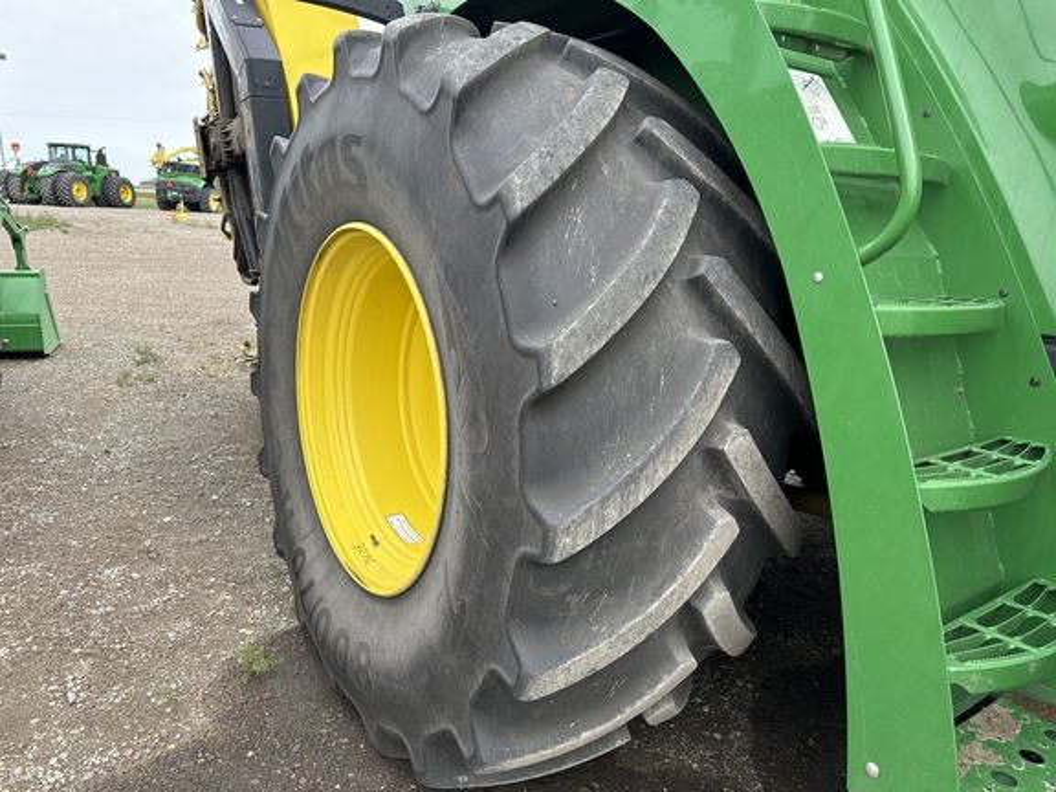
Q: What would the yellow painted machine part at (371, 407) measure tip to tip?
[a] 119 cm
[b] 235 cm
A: a
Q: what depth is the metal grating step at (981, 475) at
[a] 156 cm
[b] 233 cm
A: b
